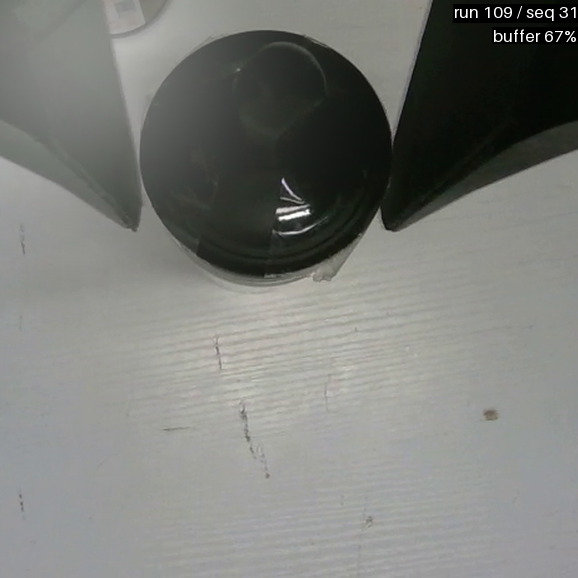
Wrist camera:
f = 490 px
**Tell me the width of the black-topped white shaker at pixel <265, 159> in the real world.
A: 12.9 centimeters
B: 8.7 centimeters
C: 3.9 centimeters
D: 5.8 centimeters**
D

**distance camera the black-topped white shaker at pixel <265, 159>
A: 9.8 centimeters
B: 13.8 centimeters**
A

